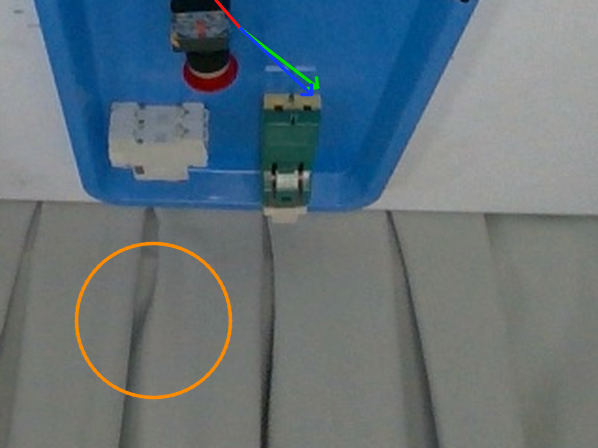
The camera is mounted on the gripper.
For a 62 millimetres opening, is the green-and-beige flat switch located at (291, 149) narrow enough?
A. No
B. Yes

B

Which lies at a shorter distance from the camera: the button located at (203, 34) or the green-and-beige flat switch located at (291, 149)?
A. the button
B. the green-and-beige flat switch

A

